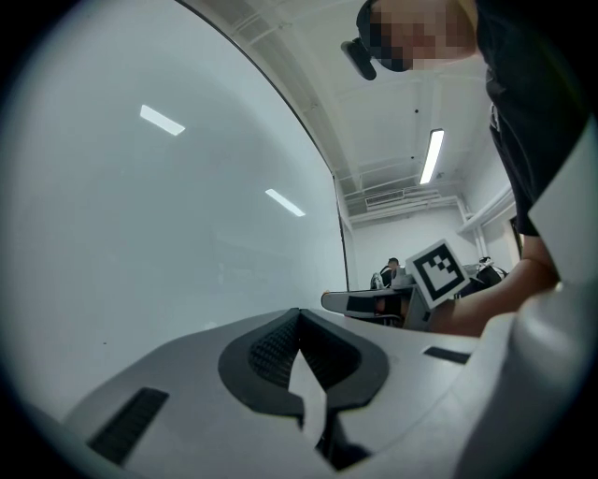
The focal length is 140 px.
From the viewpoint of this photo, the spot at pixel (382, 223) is 131.6 inches away.
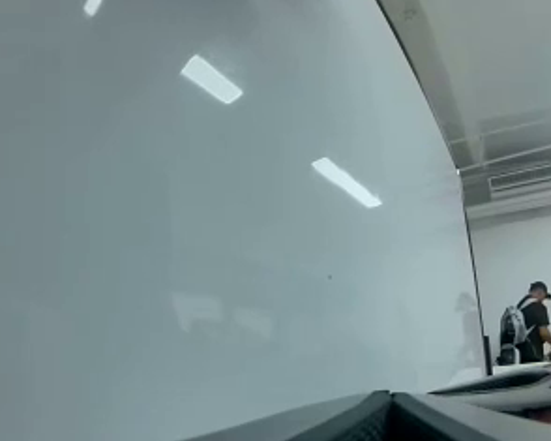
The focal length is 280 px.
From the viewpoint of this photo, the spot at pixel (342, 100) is 9.3 inches away.
